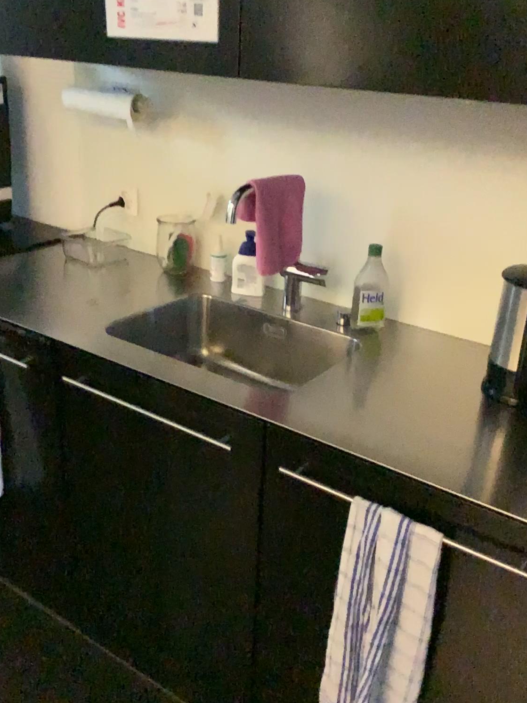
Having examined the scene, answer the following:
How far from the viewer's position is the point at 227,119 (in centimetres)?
191

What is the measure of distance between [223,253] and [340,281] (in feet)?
1.12

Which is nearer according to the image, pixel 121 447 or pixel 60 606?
pixel 121 447

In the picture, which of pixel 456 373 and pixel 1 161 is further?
pixel 1 161

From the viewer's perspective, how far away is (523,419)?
1.35 meters

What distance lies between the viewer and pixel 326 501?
1.28 meters

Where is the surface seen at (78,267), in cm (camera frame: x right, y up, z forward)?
(-53, 24, 214)

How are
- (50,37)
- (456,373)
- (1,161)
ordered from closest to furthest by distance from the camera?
(456,373) → (50,37) → (1,161)

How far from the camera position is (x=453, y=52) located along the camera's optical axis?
46.7 inches

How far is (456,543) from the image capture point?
3.79 ft

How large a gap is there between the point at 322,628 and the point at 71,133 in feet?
5.24

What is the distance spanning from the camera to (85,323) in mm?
1682

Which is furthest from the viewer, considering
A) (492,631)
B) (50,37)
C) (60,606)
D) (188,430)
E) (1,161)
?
(1,161)

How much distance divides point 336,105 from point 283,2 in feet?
1.36

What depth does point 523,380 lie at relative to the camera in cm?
136

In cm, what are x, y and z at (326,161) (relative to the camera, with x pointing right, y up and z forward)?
(15, 45, 178)

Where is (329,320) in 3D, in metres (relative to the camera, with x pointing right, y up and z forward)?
(0.16, 0.07, 1.82)

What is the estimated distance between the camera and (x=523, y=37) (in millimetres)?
1113

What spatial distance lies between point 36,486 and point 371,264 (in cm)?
97

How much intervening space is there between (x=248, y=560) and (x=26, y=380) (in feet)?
2.23

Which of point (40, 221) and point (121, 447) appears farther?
point (40, 221)

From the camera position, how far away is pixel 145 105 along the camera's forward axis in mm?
2043

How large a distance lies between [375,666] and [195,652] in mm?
513
